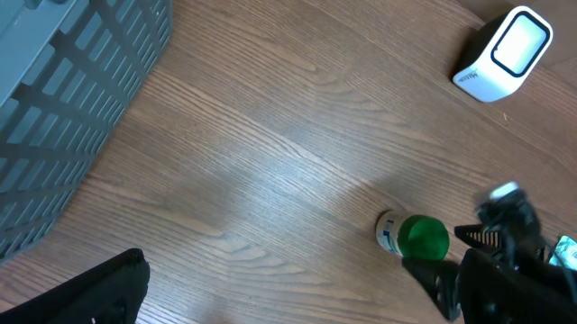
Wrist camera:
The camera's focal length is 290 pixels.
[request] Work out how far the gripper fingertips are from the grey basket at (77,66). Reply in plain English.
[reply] It measures 0.204 m.
